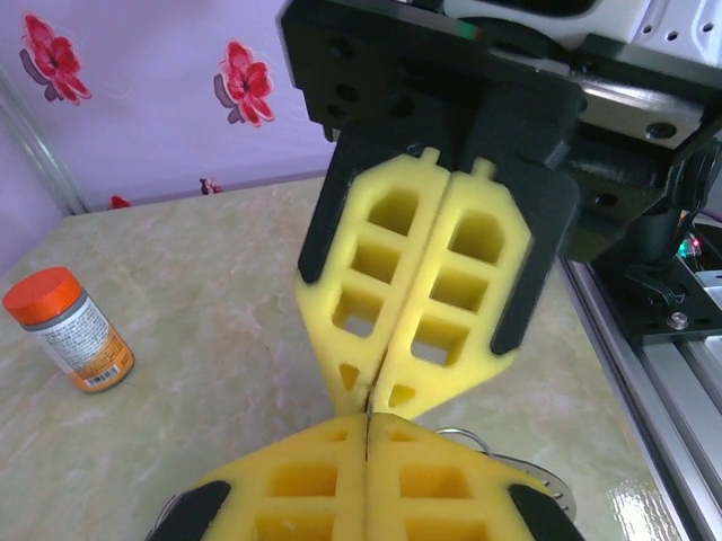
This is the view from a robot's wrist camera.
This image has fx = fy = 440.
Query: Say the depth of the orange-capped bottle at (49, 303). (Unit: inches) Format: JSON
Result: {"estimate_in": 13.4}
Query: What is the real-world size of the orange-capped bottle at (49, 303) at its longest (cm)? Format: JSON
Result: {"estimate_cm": 11.6}
